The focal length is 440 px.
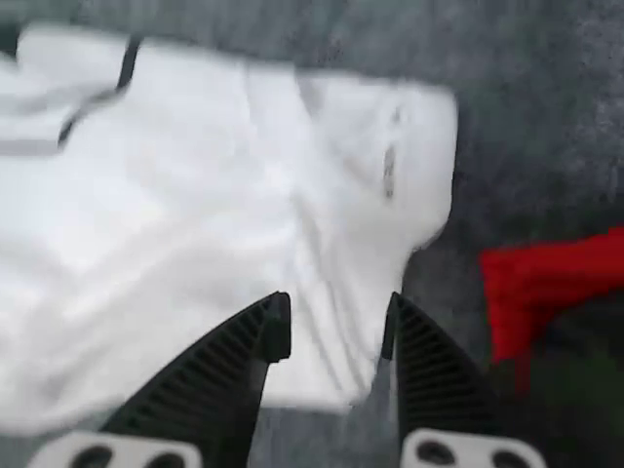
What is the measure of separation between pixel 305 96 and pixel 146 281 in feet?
0.323

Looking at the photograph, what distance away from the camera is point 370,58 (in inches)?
6.96

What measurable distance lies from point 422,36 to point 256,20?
0.066 m

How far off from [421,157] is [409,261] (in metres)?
0.043

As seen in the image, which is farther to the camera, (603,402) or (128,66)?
(128,66)

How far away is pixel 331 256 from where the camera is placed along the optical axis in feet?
0.593

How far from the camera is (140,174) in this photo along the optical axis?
17.6cm

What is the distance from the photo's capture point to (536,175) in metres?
0.181

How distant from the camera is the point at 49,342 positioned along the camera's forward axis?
179 mm

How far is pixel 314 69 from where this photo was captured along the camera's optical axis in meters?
0.176

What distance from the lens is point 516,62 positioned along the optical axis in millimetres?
178

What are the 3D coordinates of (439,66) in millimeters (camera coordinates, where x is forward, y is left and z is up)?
(178, -48, 68)

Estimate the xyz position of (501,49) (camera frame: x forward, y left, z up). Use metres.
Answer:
(0.178, -0.073, 0.075)

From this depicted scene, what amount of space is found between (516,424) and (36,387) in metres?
0.185

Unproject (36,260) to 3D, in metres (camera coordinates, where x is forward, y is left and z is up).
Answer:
(0.177, 0.114, -0.011)

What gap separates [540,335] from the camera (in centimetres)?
15.4

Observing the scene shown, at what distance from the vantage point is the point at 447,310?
7.21 inches

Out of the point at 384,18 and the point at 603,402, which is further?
the point at 384,18

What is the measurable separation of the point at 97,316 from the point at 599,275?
0.187 meters

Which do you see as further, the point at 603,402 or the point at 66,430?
the point at 66,430

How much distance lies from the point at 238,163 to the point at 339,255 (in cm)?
5.6
